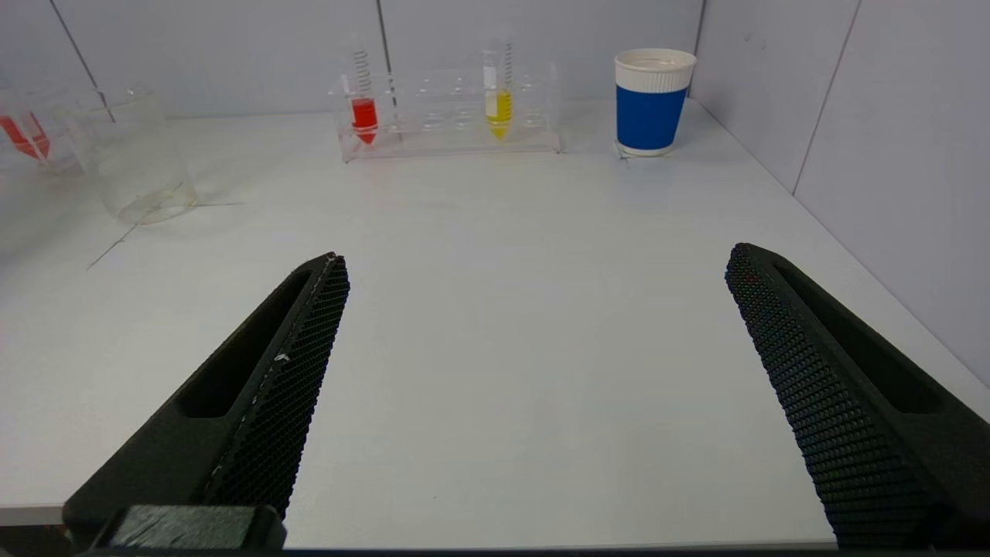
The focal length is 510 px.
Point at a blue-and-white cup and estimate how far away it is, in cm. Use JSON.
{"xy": [654, 70], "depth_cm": 46.3}
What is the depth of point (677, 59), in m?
0.505
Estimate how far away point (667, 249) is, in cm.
38.7
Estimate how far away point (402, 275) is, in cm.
37.5
